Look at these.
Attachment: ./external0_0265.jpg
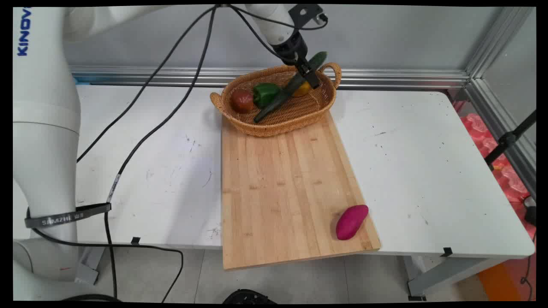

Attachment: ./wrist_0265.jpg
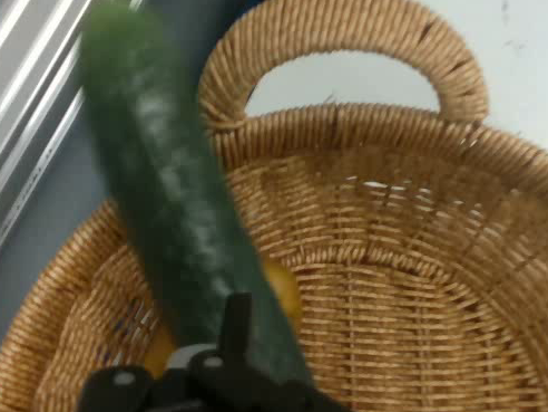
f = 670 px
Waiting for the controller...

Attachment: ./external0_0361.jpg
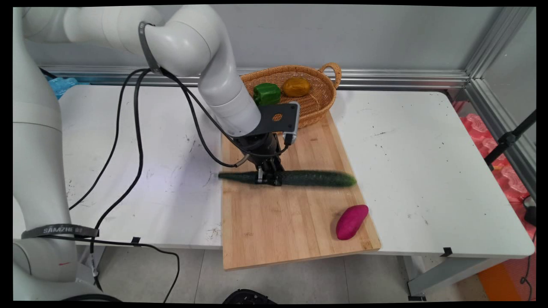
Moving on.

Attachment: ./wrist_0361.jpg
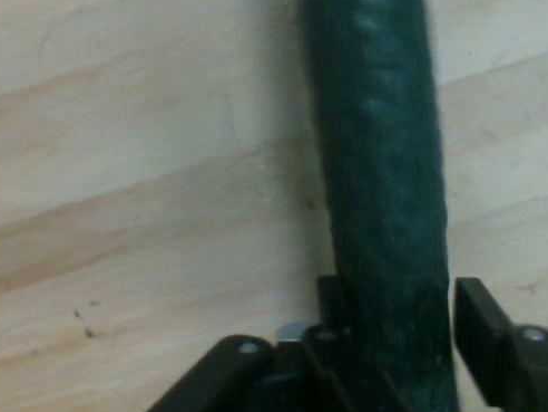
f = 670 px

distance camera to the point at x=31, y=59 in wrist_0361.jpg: 26.2 cm
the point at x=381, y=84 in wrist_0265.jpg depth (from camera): 35.0 cm
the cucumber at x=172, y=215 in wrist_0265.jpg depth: 21.7 cm
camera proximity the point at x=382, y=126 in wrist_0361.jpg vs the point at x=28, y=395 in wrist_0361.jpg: the point at x=382, y=126 in wrist_0361.jpg
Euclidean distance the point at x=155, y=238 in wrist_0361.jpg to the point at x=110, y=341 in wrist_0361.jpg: 4.1 cm
